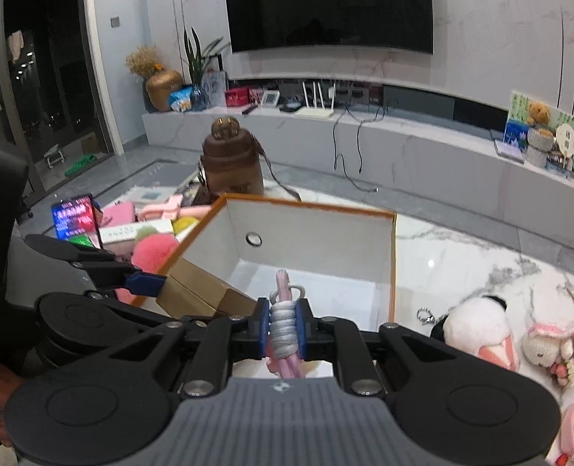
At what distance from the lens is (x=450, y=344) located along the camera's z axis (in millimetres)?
245

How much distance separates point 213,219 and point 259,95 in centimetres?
168.6

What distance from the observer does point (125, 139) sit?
2265 mm

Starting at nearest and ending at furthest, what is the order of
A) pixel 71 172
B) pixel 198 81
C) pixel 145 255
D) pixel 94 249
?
pixel 94 249
pixel 145 255
pixel 198 81
pixel 71 172

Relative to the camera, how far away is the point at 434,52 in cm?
106.4

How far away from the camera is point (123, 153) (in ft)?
7.491

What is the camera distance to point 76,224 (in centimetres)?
30.8

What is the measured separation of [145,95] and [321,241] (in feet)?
7.965

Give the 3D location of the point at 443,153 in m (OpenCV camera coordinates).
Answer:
(0.706, -0.359, 1.120)

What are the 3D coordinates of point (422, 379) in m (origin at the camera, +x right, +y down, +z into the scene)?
(0.032, 0.034, 0.056)

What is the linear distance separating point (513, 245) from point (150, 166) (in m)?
2.276

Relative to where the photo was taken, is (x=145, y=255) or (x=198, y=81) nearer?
(x=145, y=255)

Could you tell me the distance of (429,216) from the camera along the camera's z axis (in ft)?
3.868

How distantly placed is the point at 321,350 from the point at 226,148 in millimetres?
442

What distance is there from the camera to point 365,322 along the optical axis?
12.68 inches

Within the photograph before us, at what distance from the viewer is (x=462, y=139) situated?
112.1 cm

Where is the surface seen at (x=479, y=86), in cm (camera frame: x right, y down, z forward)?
(94.3, -72.1, 103.0)

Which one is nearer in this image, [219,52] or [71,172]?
[219,52]

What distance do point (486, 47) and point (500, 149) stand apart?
51.0 cm

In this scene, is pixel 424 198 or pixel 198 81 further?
pixel 198 81

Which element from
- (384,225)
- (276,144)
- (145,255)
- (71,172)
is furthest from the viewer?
(71,172)

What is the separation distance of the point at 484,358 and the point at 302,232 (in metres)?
0.258

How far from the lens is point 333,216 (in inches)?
12.86
